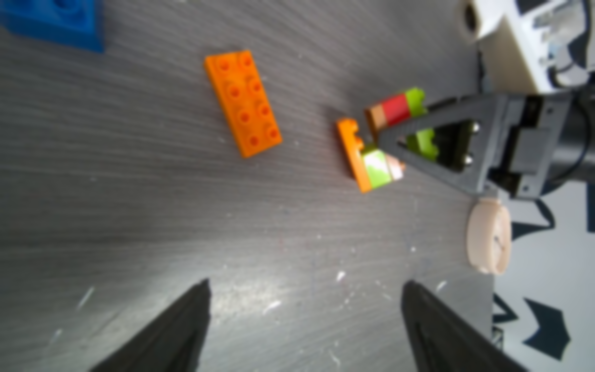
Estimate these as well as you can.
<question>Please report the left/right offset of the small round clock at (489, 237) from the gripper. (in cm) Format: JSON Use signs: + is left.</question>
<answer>{"left_cm": -32.9}</answer>
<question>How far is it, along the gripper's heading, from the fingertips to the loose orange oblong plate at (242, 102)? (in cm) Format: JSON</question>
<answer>{"answer_cm": 8.8}</answer>
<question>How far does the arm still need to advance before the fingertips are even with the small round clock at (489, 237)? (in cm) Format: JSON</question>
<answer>{"answer_cm": 22.2}</answer>
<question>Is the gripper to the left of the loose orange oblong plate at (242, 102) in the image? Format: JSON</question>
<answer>{"answer": false}</answer>
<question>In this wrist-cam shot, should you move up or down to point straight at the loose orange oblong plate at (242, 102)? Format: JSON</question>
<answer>{"answer": "up"}</answer>
